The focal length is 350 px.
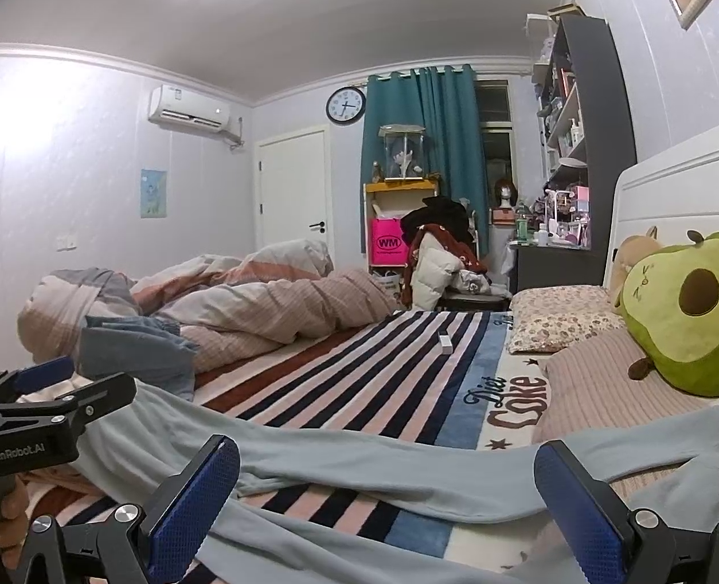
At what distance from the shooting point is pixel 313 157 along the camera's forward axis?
3466mm

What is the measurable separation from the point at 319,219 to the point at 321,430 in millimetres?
3177

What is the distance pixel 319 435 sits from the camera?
1.731 feet

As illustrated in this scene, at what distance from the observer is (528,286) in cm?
142.3

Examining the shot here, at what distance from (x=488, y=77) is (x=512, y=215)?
4.450ft

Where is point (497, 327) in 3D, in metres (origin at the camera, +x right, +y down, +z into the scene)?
(0.463, 0.113, 1.123)

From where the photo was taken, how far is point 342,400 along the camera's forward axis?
69.1 cm

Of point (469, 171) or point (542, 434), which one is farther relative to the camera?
point (469, 171)

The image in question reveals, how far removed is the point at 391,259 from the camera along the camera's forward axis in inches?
118.86

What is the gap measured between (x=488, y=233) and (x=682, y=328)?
2.672m

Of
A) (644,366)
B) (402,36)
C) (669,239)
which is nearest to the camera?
(644,366)

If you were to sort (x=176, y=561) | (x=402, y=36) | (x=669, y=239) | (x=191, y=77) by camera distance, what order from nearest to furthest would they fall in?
(x=176, y=561) < (x=669, y=239) < (x=402, y=36) < (x=191, y=77)

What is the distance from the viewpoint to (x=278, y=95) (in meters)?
3.479

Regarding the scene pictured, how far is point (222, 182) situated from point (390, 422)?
3.413 m

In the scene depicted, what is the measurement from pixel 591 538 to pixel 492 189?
3.221 metres

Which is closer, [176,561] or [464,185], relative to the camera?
[176,561]

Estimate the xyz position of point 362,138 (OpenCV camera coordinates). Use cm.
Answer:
(0.6, -151.0, 323.3)

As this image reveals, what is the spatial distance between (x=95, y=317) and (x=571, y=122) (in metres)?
2.272

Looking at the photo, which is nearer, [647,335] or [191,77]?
[647,335]

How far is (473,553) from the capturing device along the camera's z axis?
270mm

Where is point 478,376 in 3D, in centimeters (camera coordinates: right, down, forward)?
(26.8, 18.8, 74.9)

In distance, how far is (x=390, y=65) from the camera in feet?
9.611

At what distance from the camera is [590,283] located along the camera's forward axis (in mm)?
1293
